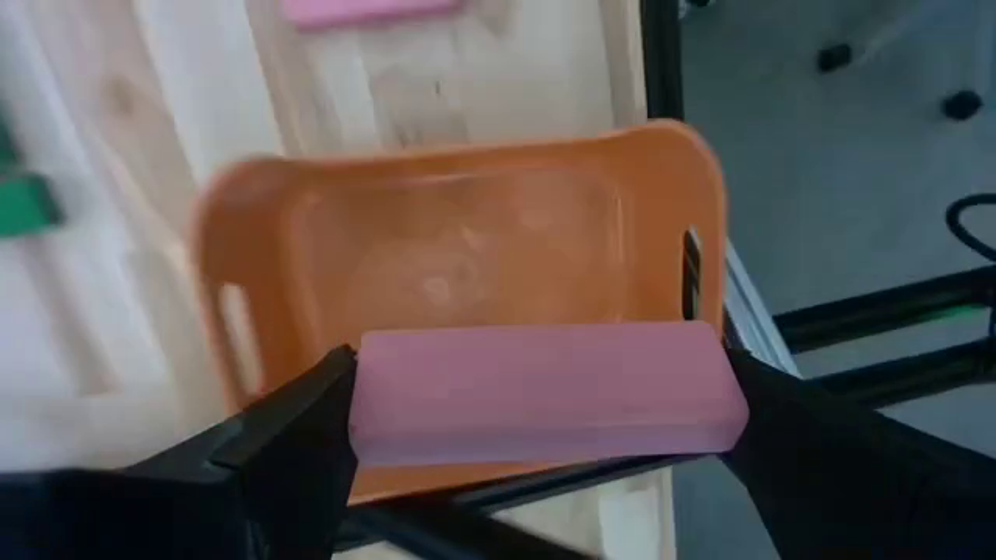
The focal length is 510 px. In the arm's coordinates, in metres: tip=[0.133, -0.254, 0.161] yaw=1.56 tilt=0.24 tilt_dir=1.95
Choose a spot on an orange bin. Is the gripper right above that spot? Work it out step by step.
Orange bin: pixel (467, 249)
Going straight down, the gripper lands at: (549, 372)
Error right in the image ≈ 0.008 m (as if seen from straight overhead; perspective puts the point's pixel left of the landing spot)
Error up in the image ≈ -0.003 m
Image right, in the arm's axes = (cos(yaw), sin(yaw)) = (cos(1.56), sin(1.56)) = (0.011, 1.000)
Image up, in the arm's axes = (-sin(yaw), cos(yaw)) = (-1.000, 0.011)
Move = error right · image right + error up · image up = 0.008 · (0.011, 1.000) + (-0.003) · (-1.000, 0.011) = (0.003, 0.008) m
New position = tip + move = (0.133, -0.254) + (0.003, 0.008) = (0.136, -0.246) m
Distance to move = √(0.003² + 0.008²) = 0.009 m
Lined up (within 0.02 m)? 0.009 < 0.02, so yes
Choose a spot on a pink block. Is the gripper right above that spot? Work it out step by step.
Pink block: pixel (537, 389)
Going straight down, the gripper lands at: (549, 372)
Error right in the image ≈ -0.006 m
Error up in the image ≈ 0.003 m
Image right, in the arm's axes = (cos(yaw), sin(yaw)) = (cos(1.56), sin(1.56)) = (0.011, 1.000)
Image up, in the arm's axes = (-sin(yaw), cos(yaw)) = (-1.000, 0.011)
Move = error right · image right + error up · image up = -0.006 · (0.011, 1.000) + 0.003 · (-1.000, 0.011) = (-0.003, -0.006) m
New position = tip + move = (0.133, -0.254) + (-0.003, -0.006) = (0.130, -0.260) m
Distance to move = √((-0.003)² + (-0.006)²) = 0.007 m
Lined up (within 0.02 m)? 0.007 < 0.02, so yes
